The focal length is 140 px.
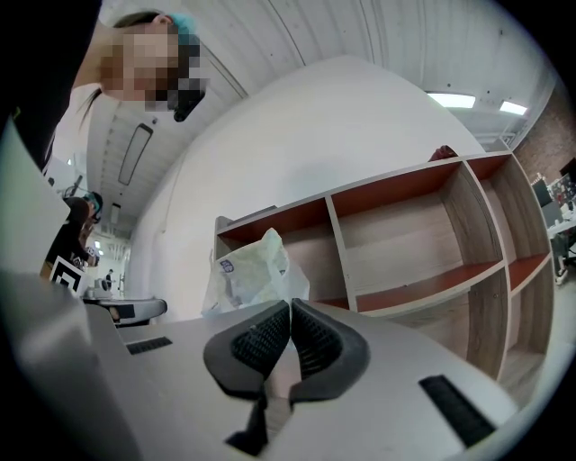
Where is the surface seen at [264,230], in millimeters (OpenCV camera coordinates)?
(-72, -8, 368)

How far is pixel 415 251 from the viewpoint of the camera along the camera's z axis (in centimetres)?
25.7

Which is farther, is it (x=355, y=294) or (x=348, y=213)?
(x=348, y=213)

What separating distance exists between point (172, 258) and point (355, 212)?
1101 millimetres

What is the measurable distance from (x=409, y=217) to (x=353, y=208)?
0.16 m

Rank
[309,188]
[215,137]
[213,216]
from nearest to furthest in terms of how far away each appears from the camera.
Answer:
1. [309,188]
2. [213,216]
3. [215,137]

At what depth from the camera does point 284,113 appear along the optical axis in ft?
2.07

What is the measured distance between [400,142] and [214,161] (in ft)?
3.42

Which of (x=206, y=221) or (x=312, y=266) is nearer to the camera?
(x=312, y=266)

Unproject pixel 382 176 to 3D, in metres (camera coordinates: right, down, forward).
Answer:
(0.168, -0.103, 0.209)

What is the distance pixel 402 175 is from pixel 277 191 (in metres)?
0.39

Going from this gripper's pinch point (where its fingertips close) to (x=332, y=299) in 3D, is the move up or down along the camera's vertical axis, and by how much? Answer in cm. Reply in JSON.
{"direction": "down", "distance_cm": 11.3}

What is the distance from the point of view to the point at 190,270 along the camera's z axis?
622 millimetres

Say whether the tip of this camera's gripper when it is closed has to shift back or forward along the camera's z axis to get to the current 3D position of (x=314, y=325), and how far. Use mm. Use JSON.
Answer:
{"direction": "back", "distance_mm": 30}

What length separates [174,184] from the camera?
1186 millimetres

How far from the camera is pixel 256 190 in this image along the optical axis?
537 millimetres

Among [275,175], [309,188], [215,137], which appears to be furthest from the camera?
[215,137]

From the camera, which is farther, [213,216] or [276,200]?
[213,216]

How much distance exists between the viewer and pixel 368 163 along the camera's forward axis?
36.7 cm

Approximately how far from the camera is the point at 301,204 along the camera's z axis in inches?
10.42

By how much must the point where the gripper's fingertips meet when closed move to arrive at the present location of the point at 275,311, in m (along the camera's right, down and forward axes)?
(-0.003, 0.002, -0.020)

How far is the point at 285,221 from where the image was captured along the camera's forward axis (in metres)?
0.33

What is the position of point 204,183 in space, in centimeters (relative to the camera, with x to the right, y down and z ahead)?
(-56.8, -33.0, 78.6)

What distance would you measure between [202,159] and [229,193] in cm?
71.0

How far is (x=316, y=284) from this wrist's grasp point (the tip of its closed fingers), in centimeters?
26.1

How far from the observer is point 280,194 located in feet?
1.56

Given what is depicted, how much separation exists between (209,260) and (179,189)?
959mm
